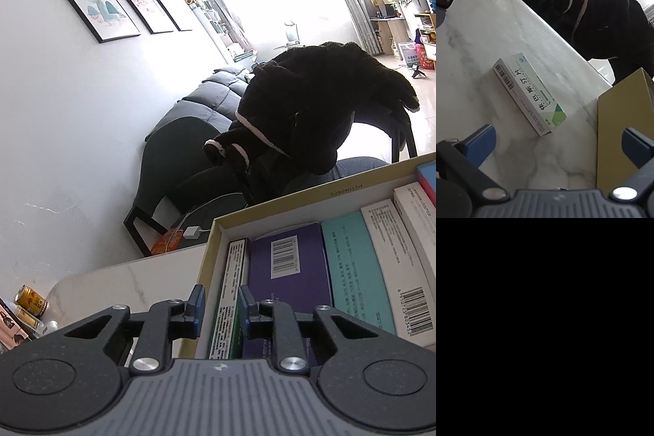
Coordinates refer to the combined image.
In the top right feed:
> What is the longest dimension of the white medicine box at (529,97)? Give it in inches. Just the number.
4.4
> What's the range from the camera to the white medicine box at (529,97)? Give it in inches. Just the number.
11.1
